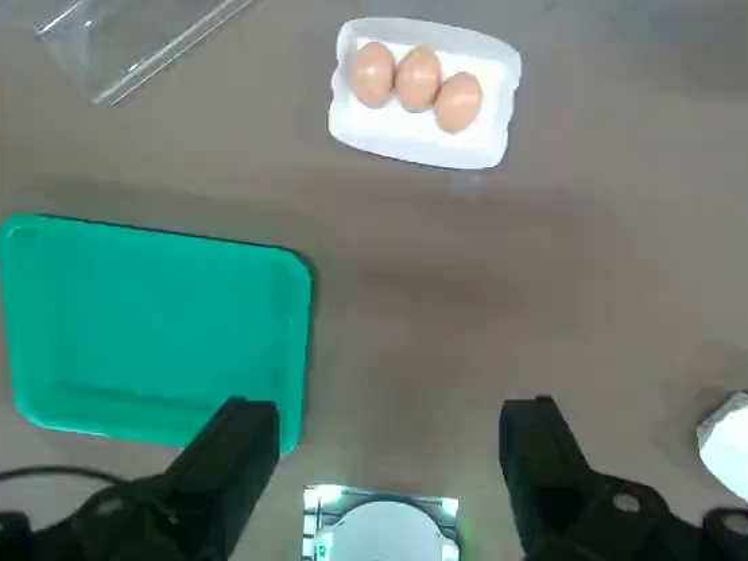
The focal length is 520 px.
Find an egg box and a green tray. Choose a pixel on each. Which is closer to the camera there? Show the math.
Egg box: pixel (392, 132), depth ≈ 51.1 cm
Green tray: pixel (139, 328), depth ≈ 59.6 cm
Depths: 51.1 < 59.6
Closer: egg box
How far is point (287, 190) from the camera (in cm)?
54.5
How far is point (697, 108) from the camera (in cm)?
51.3
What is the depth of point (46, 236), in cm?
56.0
